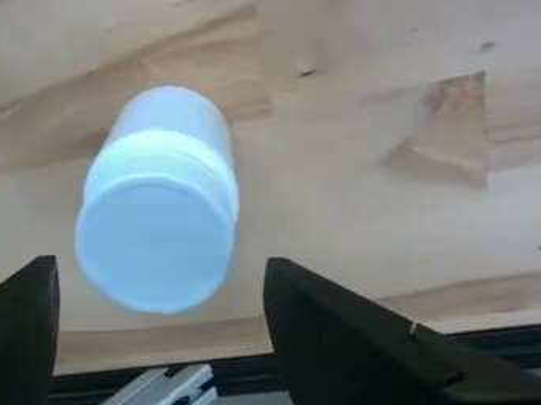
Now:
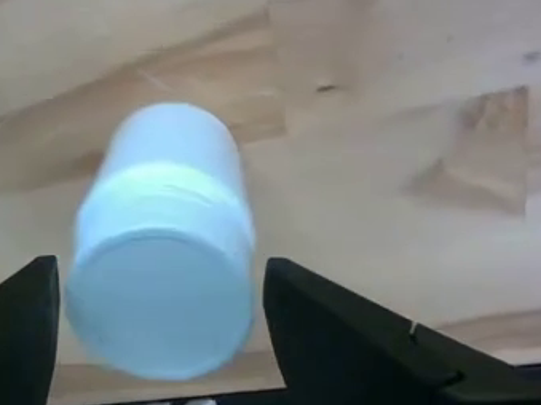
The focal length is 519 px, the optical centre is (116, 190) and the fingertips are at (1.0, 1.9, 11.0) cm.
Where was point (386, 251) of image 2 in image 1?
[361, 222]
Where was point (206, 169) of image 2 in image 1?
[200, 139]
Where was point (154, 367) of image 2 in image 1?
[146, 300]
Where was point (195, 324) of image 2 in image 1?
[186, 260]
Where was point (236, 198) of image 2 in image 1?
[226, 165]
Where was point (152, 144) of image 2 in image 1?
[151, 117]
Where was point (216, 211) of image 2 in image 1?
[206, 173]
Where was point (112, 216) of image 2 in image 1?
[116, 168]
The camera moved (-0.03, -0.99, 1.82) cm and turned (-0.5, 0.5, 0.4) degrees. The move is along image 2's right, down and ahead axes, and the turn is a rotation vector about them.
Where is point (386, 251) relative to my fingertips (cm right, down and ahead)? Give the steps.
Match in image 1: (361, 222)
Lens distortion: small
Without the rotation = (361, 222) rotated by (0.5, -0.5, -0.4) degrees = (356, 216)
Shift in y = 216 - 251 = -35 px
Pixels from centre = 216 - 190 = 26 px
Depth = (focal length × move down - pixels from centre × move ahead) / shift = (519 × (-0.99) - 26 × 1.82) / (-35) = (-513.81 - 47.32) / (-35) = -561.13 / (-35) = 16.0 cm
Right of the camera = (x - centre x) × depth / focal length = (386 - 116) × 16.0 / 519 = 8.3 cm
Down from the camera = (y - centre y) × depth / focal length = (251 - 190) × 16.0 / 519 = 1.9 cm
From the fingertips = (right, down, depth) - fingertips = (8.3, 1.9, 16.0) - (1.0, 1.9, 11.0) = (7.3, 0.0, 5.0) cm
If I closed now, would that point be between the fingertips? no
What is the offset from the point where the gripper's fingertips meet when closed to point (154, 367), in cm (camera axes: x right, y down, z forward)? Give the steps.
Match in image 1: (146, 300)
Lens distortion: small
Without the rotation = (146, 300) rotated by (0.5, -0.5, -0.4) degrees = (142, 295)
Shift in y = 295 - 367 = -72 px
Pixels from centre = 295 - 190 = 105 px
Depth = (focal length × move down - pixels from centre × move ahead) / shift = (519 × (-0.99) - 105 × 1.82) / (-72) = (-513.81 - 191.1) / (-72) = -704.91 / (-72) = 9.8 cm
Right of the camera = (x - centre x) × depth / focal length = (154 - 116) × 9.8 / 519 = 0.7 cm
Down from the camera = (y - centre y) × depth / focal length = (367 - 190) × 9.8 / 519 = 3.3 cm
From the fingertips = (right, down, depth) - fingertips = (0.7, 3.3, 9.8) - (1.0, 1.9, 11.0) = (-0.3, 1.4, -1.2) cm
If I closed now, would that point be between the fingertips? yes
